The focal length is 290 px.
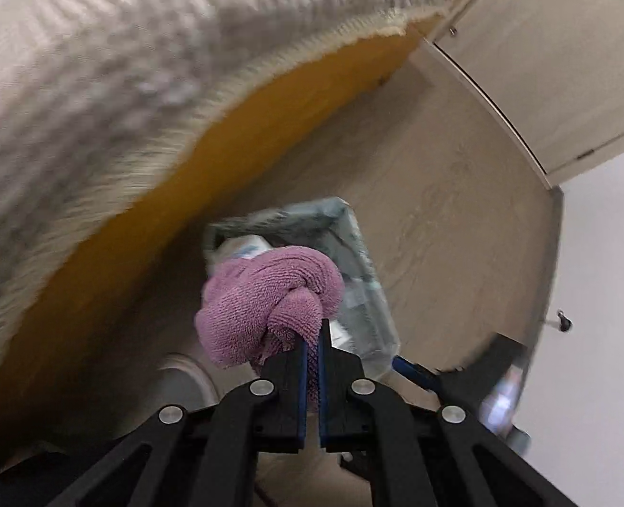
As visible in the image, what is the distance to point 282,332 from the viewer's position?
0.399 ft

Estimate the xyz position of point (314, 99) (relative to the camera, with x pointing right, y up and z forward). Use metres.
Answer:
(0.003, 0.207, 0.357)

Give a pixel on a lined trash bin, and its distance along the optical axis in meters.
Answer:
(362, 271), 0.437 meters

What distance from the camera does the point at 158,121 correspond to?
0.130 meters

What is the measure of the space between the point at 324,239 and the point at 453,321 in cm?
45.4

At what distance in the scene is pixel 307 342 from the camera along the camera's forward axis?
4.50 inches

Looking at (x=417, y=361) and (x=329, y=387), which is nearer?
(x=329, y=387)

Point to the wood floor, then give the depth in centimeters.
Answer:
(448,204), 78.1 centimeters

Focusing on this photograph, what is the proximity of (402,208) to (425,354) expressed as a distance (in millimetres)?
367

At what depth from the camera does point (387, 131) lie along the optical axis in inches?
30.07

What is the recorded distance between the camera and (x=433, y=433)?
6.3 cm

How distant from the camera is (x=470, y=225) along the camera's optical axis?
2.623ft

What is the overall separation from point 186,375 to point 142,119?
0.432 m

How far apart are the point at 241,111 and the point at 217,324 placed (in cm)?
17.6

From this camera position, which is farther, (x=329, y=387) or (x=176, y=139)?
(x=176, y=139)

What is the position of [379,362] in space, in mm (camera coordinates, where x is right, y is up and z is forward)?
(104, -168, 423)

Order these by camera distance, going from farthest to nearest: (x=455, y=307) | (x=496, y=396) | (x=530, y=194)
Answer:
1. (x=530, y=194)
2. (x=455, y=307)
3. (x=496, y=396)

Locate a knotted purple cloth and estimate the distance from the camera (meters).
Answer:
(267, 304), 0.126 meters

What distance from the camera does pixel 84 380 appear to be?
0.386 m

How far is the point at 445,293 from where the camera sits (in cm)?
70.9
